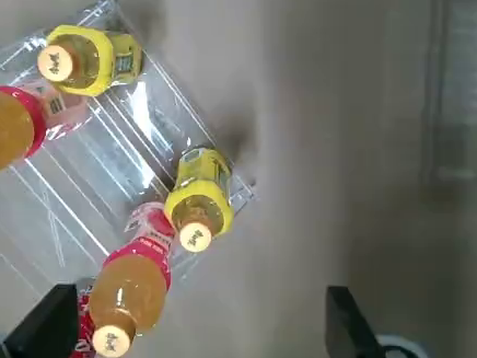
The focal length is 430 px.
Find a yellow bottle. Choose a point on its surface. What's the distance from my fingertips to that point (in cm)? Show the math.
Where the fingertips would meet: at (204, 292), depth ≈ 15.6 cm
Yellow bottle: at (85, 60), depth ≈ 36.0 cm
Forward = object depth − fingertip depth = 36.0 − 15.6 = 20.4 cm
Right of the fingertips ≈ -11.2 cm
Down from the fingertips ≈ -13.1 cm
Distance = √(forward² + right² + down²) = √(20.4² + (-11.2)² + (-13.1)²) = 26.7 cm
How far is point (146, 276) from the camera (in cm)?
36.8
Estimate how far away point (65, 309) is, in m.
0.131
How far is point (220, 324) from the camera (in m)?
0.648
